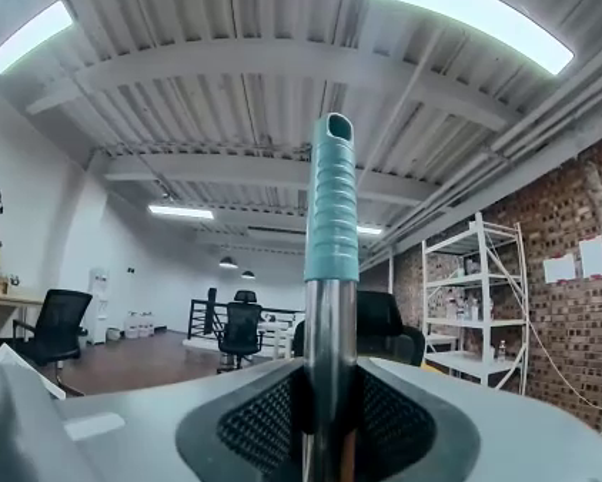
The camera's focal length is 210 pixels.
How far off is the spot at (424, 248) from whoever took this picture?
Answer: Around 2.45 m.
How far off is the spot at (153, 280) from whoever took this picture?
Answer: Around 4.87 m.
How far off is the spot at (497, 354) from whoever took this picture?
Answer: Around 1.43 m.
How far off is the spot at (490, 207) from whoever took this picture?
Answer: Around 2.03 m.
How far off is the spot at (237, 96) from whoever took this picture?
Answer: Around 2.01 m.
